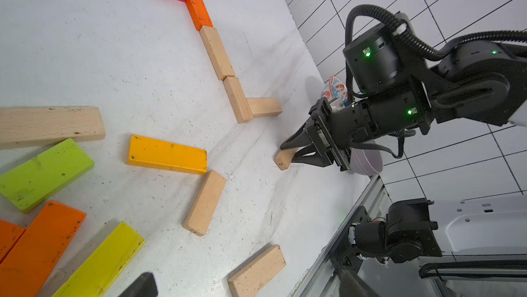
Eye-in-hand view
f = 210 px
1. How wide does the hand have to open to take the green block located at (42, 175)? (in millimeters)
31 millimetres
